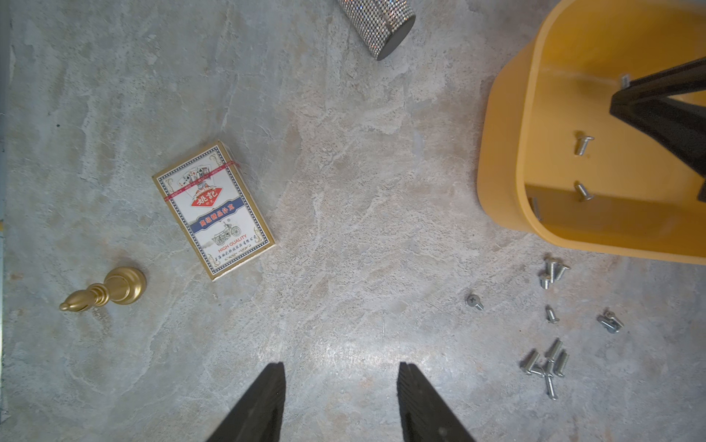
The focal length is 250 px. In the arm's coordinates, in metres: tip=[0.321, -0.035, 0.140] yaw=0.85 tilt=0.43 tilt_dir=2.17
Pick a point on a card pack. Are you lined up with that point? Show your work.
Card pack: at (214, 208)
Where the gripper would land: (329, 281)
Offset right in the picture ~ -0.089 m
Offset up in the picture ~ 0.062 m
Picture right, in the arm's axes = (cos(yaw), sin(yaw)) = (cos(0.85), sin(0.85)) = (0.660, 0.751)
Picture up, in the arm's axes = (-sin(yaw), cos(yaw)) = (-0.751, 0.660)
Move = offset right * picture right + offset up * picture up = -0.089 * (0.660, 0.751) + 0.062 * (-0.751, 0.660) = (-0.105, -0.026) m
Goal = tip + move = (0.321, -0.035) + (-0.105, -0.026) = (0.216, -0.061) m
Length of the move = sqrt((-0.105)**2 + (-0.026)**2) = 0.108 m
Lined up (within 0.02 m)? 0.108 >= 0.02, so no
